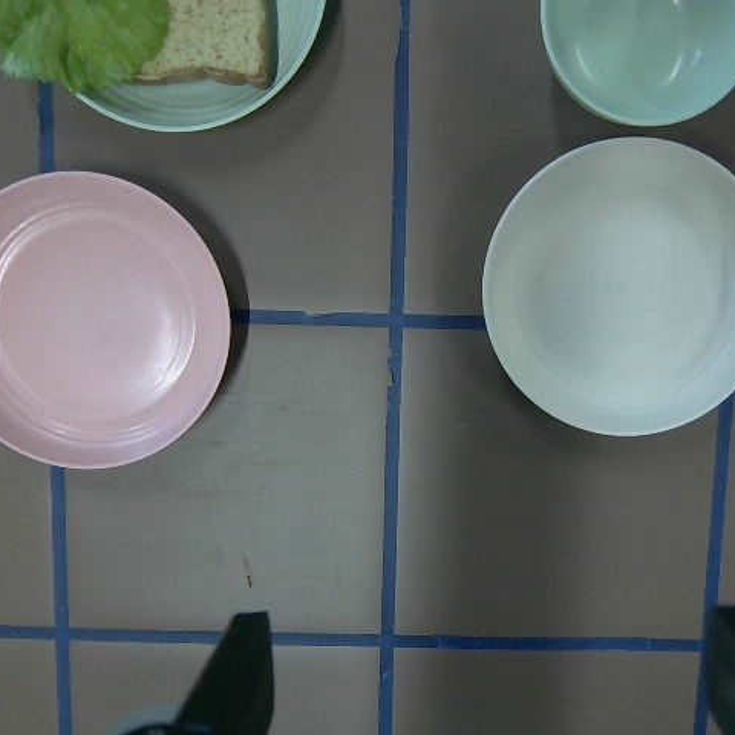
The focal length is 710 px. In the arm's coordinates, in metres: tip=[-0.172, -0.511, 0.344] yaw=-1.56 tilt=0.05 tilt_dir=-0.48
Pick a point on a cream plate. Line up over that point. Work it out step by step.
Cream plate: pixel (633, 287)
Where the gripper would land: (438, 414)
Gap right in the image ≈ 0.138 m
Gap up in the image ≈ 0.090 m
Image right, in the arm's axes = (cos(yaw), sin(yaw)) = (cos(-1.56), sin(-1.56)) = (0.011, -1.000)
Image up, in the arm's axes = (-sin(yaw), cos(yaw)) = (1.000, 0.011)
Move = gap right × image right + gap up × image up = 0.138 × (0.011, -1.000) + 0.090 × (1.000, 0.011) = (0.092, -0.137) m
Goal = tip + move = (-0.172, -0.511) + (0.092, -0.137) = (-0.080, -0.648) m
Length of the move = √(0.092² + (-0.137)²) = 0.165 m
Lined up before moving (within 0.02 m)? 0.165 ≥ 0.02, so no
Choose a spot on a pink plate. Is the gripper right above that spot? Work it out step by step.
Pink plate: pixel (81, 319)
Where the gripper would land: (438, 414)
Gap right in the image ≈ -0.250 m
Gap up in the image ≈ 0.074 m
Image right, in the arm's axes = (cos(yaw), sin(yaw)) = (cos(-1.56), sin(-1.56)) = (0.011, -1.000)
Image up, in the arm's axes = (-sin(yaw), cos(yaw)) = (1.000, 0.011)
Move = gap right × image right + gap up × image up = -0.250 × (0.011, -1.000) + 0.074 × (1.000, 0.011) = (0.071, 0.251) m
Goal = tip + move = (-0.172, -0.511) + (0.071, 0.251) = (-0.101, -0.260) m
Length of the move = √(0.071² + 0.251²) = 0.261 m
Lined up (within 0.02 m)? 0.261 ≥ 0.02, so no
